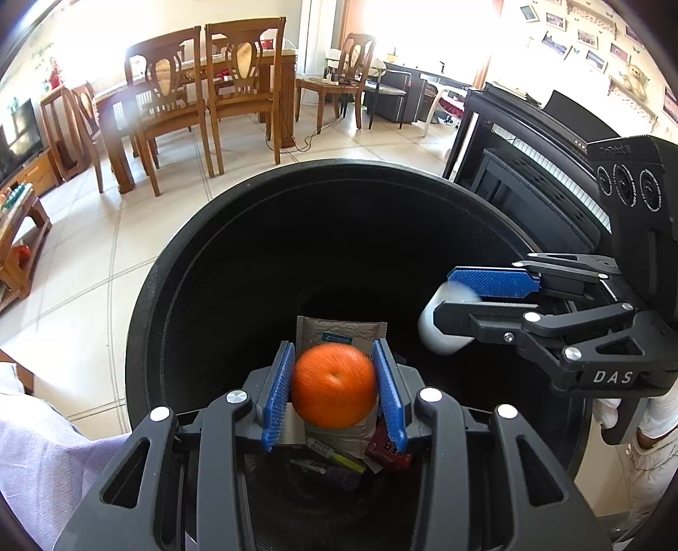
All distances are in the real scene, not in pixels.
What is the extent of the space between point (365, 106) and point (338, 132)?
0.59 meters

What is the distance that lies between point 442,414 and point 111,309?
123.2 centimetres

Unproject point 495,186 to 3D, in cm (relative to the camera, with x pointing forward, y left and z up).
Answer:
(116.7, -88.6, 53.3)

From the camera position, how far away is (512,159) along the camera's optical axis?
0.99 m

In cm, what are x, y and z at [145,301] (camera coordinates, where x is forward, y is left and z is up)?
(9.7, 8.6, -0.8)

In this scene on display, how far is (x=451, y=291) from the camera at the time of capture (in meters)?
0.15

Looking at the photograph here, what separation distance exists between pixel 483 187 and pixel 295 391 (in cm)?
156.4

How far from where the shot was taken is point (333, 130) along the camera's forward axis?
6.701ft

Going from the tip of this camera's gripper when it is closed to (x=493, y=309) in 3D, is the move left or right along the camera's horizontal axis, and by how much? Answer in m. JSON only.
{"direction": "right", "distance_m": 0.075}

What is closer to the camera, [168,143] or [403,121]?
[168,143]

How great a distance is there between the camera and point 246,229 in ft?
0.54

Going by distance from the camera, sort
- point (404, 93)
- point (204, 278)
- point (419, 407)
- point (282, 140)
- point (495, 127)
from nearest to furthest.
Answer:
point (419, 407) < point (204, 278) < point (495, 127) < point (282, 140) < point (404, 93)

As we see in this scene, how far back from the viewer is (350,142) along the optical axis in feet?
6.27

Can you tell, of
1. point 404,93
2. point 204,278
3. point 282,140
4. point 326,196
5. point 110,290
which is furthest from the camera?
point 404,93

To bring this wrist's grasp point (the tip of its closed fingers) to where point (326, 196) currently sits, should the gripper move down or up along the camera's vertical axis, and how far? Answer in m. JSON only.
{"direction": "up", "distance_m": 0.102}

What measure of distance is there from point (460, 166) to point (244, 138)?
164.7 centimetres

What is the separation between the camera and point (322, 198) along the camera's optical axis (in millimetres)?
195

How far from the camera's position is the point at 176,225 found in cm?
113.4

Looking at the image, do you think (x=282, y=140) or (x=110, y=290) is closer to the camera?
(x=110, y=290)

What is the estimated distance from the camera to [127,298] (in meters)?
0.86

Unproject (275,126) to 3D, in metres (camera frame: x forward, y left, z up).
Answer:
(1.439, 0.374, 1.009)

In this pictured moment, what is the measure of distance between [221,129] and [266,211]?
2403mm

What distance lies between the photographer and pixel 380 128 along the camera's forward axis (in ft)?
7.38

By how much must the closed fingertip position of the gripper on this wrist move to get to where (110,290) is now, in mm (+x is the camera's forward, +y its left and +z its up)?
(736, 1009, 5)

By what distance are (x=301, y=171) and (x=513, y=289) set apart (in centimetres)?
15.7

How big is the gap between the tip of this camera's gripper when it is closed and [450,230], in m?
0.16

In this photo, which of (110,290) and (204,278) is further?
(110,290)
